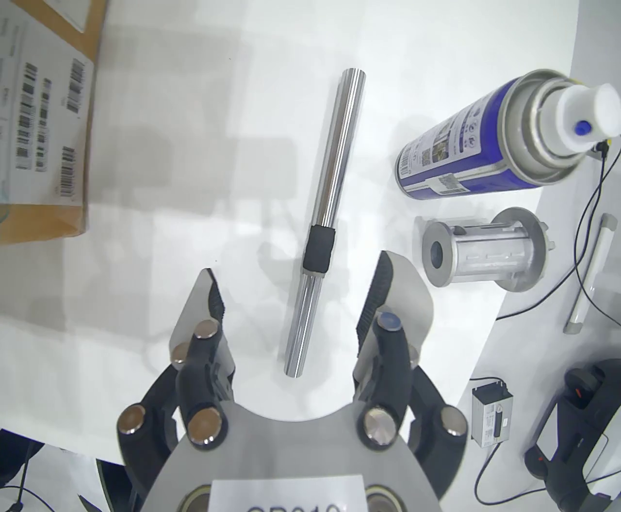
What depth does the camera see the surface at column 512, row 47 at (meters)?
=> It's about 0.161 m away.
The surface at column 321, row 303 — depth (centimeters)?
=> About 20.4 cm from the camera.
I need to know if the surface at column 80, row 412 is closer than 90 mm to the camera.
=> no
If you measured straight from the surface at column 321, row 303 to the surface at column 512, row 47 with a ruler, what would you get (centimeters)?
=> I get 26.0 cm.
